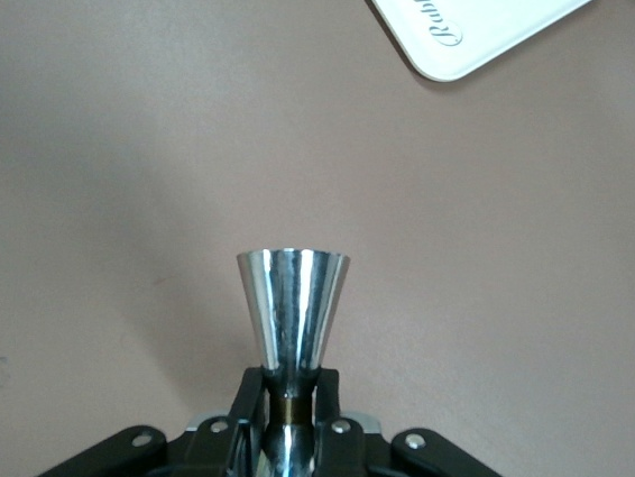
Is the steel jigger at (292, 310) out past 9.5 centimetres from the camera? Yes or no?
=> Yes.
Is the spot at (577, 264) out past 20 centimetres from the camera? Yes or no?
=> Yes.
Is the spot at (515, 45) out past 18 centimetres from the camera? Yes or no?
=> Yes.
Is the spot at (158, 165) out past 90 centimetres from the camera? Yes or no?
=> No.
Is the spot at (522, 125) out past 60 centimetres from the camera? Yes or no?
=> No.
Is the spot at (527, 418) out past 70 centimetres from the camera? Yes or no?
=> No.
